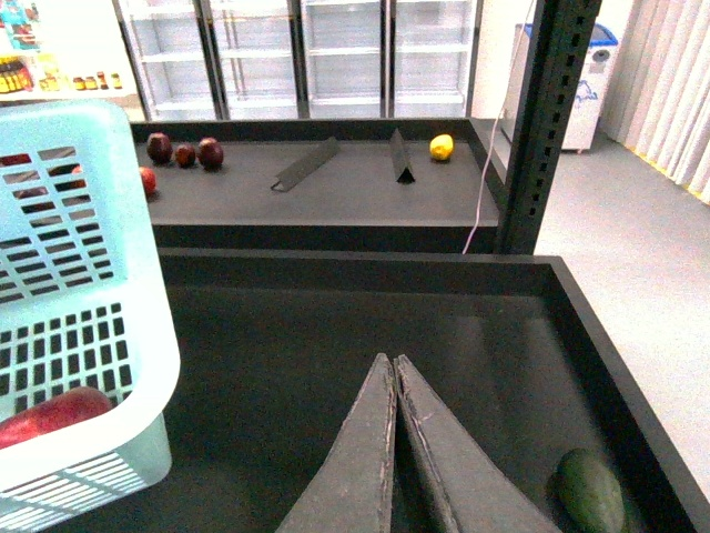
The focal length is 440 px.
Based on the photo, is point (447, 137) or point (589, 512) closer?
point (589, 512)

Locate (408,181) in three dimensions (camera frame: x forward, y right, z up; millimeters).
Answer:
(1166, 141, 237)

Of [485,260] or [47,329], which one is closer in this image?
[47,329]

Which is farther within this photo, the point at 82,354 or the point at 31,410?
the point at 82,354

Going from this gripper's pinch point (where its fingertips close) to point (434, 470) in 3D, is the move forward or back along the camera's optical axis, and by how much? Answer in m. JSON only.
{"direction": "back", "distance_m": 0.033}

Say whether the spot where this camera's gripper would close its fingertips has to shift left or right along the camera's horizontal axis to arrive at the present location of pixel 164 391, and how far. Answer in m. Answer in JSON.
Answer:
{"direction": "left", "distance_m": 0.096}

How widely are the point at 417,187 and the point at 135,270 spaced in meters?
0.943

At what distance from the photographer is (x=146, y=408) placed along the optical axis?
7.80 inches

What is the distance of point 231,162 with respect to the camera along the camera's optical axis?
1.332 meters

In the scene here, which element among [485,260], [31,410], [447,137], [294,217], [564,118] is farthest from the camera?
[447,137]

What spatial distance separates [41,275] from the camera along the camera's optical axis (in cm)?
42.2

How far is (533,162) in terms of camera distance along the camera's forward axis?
0.678 m

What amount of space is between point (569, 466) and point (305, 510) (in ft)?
1.648

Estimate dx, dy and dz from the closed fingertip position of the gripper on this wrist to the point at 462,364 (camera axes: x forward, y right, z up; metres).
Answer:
(0.546, 0.148, -0.114)

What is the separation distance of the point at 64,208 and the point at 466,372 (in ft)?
1.718

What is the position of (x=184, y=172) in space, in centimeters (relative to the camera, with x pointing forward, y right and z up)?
(127.3, -49.4, 28.6)

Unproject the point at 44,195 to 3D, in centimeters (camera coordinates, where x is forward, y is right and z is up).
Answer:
(36.6, -26.0, 6.3)

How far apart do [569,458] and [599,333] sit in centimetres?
20.0

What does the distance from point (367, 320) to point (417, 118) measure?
90.6 centimetres

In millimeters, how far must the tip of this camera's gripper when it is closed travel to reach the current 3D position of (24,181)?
398

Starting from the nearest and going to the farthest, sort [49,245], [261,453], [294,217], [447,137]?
[49,245]
[261,453]
[294,217]
[447,137]

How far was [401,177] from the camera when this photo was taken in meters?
1.180

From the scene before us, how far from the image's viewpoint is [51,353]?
1.352 ft

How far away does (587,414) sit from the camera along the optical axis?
566 mm

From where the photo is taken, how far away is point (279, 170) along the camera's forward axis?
1.259 metres

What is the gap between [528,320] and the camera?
72.1 cm

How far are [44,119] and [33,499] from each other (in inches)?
10.56
